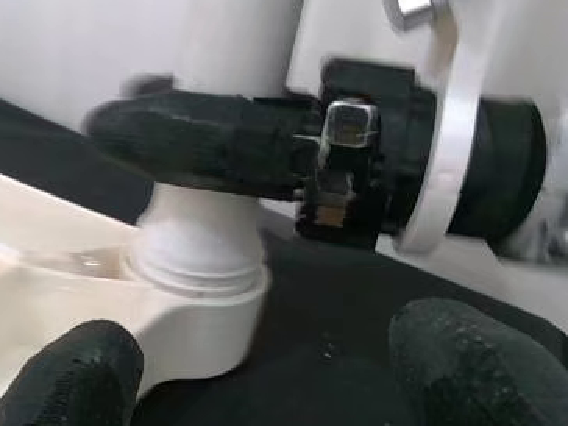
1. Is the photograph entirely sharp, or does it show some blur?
The photograph shows some blur.
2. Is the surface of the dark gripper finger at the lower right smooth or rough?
Rough
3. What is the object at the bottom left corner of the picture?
It is a dark, rounded finger tip, apparently belonging to the gripper.
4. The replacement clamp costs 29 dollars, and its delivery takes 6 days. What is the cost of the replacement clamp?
29 dollars
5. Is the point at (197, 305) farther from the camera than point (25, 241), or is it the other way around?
point (25, 241)
